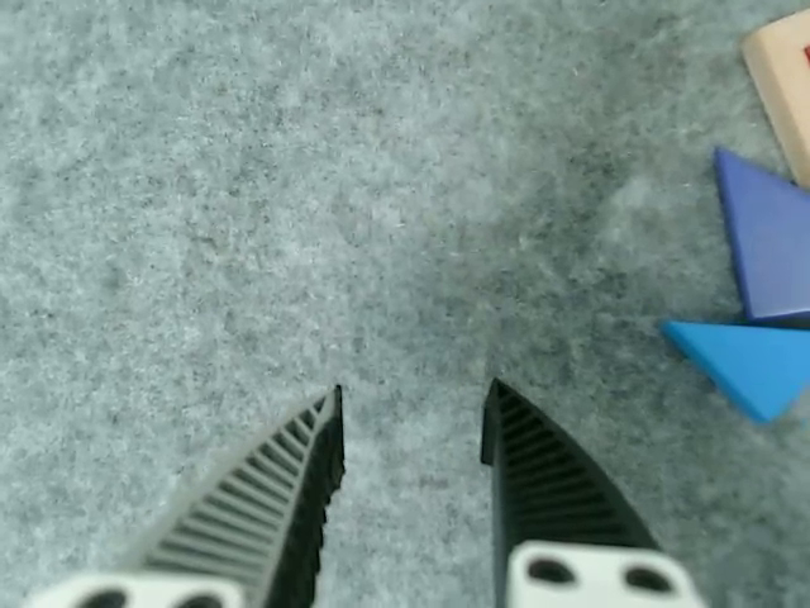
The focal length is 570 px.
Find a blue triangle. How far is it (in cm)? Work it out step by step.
Location: (747, 362)
Endpoints: (733, 401), (737, 324)
Apparent size = sqrt((737 - 733)^2 + (401 - 324)^2) = 77 px
Actual size: about 1.7 cm
Depth = focal length * actual size / apparent size = 570 * 1.7 / 77 = 12.6 cm
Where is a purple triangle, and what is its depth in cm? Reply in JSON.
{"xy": [767, 247], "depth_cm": 13.5}
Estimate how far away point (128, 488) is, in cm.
15.7
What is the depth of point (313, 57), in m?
0.155
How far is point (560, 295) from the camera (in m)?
0.146
